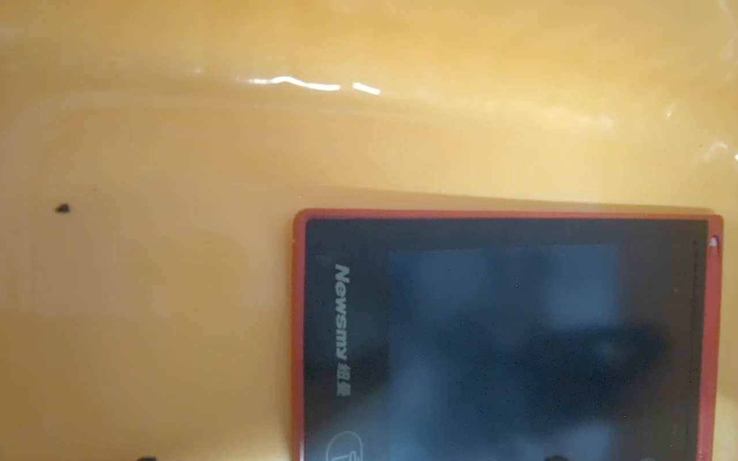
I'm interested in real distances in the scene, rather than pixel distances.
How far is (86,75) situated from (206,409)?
0.09 metres

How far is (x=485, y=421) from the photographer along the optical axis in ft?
0.47

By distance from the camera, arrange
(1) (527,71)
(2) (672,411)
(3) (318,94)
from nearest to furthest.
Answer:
(3) (318,94) < (1) (527,71) < (2) (672,411)

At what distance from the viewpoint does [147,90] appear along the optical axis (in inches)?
4.11

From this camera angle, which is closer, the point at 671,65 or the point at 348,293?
the point at 348,293

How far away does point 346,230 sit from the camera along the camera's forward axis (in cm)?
12.2

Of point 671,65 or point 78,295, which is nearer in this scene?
point 78,295

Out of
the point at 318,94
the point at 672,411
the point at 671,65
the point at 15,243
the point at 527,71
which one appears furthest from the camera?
the point at 672,411

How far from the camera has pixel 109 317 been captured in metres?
0.10

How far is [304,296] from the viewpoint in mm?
118

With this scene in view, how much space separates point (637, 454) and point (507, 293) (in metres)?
0.11

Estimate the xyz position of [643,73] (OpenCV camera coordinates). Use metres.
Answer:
(0.109, -0.058, 0.164)

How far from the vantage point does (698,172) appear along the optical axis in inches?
7.89

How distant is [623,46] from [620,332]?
111 millimetres

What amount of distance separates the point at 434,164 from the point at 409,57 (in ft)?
0.11

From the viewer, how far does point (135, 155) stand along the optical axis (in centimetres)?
10.4

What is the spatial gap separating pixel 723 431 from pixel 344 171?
24.7cm

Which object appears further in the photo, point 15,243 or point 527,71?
point 527,71

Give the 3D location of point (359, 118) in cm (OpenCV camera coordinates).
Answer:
(-0.3, -3.3, 12.7)

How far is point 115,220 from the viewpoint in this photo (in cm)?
10.2

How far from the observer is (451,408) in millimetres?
138

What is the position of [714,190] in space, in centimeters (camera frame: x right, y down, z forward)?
(17.1, -1.8, 20.0)

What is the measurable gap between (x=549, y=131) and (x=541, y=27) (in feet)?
0.14
